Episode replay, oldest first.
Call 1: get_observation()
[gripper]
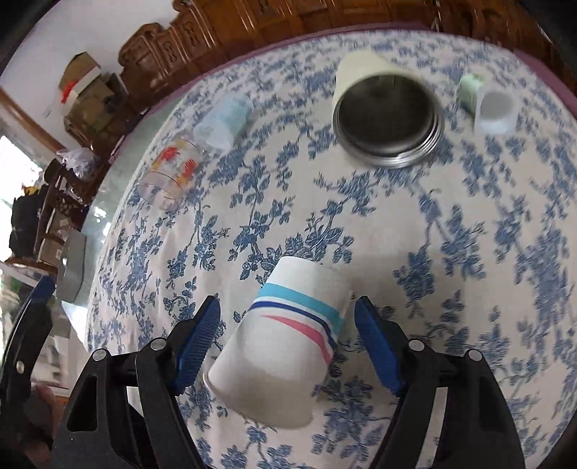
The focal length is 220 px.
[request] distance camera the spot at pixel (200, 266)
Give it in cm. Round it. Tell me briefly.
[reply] I'd say 21 centimeters.
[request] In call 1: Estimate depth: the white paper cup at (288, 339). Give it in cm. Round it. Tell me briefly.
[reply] Its depth is about 9 centimeters.
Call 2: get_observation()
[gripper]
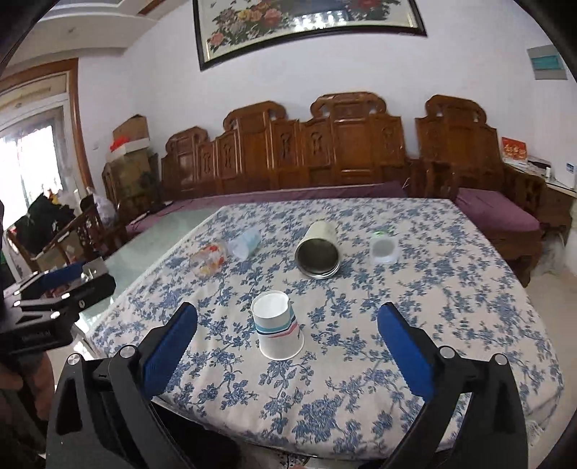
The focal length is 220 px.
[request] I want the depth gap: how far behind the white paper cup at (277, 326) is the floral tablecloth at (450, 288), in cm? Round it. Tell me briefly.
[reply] Looks like 7 centimeters.
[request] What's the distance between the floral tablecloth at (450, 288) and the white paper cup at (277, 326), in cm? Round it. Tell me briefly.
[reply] Close to 34 centimeters.
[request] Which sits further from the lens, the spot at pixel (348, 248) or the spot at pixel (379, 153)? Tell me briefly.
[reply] Looks like the spot at pixel (379, 153).
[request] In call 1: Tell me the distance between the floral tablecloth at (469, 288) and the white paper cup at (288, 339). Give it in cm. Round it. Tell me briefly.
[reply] approx 13 centimeters
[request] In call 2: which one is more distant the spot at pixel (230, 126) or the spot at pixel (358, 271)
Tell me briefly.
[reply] The spot at pixel (230, 126) is more distant.
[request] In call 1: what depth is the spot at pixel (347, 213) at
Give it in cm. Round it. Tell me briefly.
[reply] 18 centimeters, roughly.
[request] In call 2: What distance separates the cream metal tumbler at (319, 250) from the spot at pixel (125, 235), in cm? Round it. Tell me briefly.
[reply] Around 179 centimeters, point to point.
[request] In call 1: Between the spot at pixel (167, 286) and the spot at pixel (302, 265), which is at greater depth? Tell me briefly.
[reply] The spot at pixel (167, 286).
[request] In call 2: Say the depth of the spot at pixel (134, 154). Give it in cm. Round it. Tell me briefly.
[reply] 163 centimeters from the camera.
